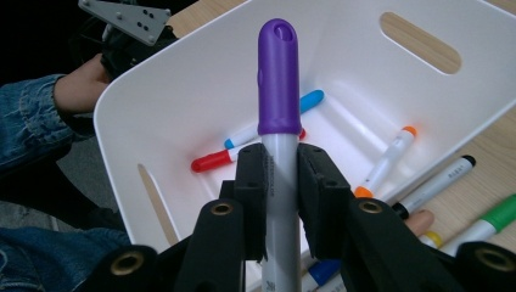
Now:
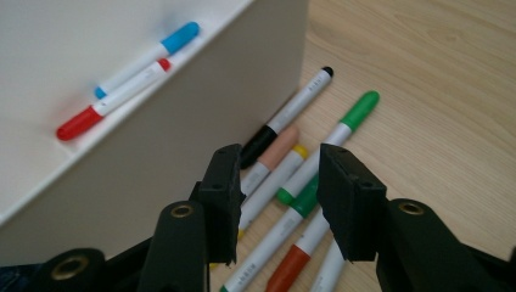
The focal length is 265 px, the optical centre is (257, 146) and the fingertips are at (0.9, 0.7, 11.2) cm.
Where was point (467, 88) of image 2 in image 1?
out of view
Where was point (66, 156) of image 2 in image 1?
[196, 185]
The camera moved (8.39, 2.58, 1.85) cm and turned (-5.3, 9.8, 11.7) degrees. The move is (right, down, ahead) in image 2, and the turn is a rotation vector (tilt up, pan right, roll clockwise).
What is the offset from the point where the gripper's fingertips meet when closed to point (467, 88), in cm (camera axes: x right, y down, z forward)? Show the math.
In image 1: out of view, so can't triangulate
Depth by eye ≈ 25.1 cm
Right of the camera ≈ 20.1 cm
Down from the camera ≈ -5.5 cm
Offset = (right, down, depth) - fingertips = (20.1, -5.5, 25.1) - (0.9, 0.7, 11.2) = (19.2, -6.2, 13.9) cm
Would closing now pinch that exact spot? no
